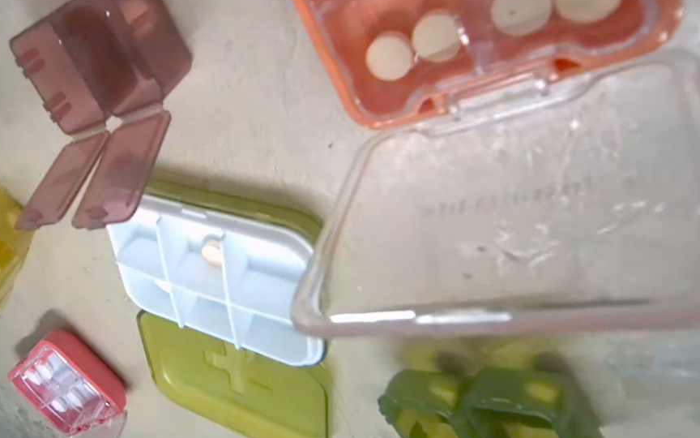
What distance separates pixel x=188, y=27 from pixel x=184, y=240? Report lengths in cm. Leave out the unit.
7.6
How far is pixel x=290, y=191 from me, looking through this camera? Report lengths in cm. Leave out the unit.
19.9
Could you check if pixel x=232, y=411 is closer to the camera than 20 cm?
No
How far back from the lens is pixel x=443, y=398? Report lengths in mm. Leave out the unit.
215
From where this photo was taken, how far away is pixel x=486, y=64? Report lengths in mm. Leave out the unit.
141
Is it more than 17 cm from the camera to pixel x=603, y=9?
No
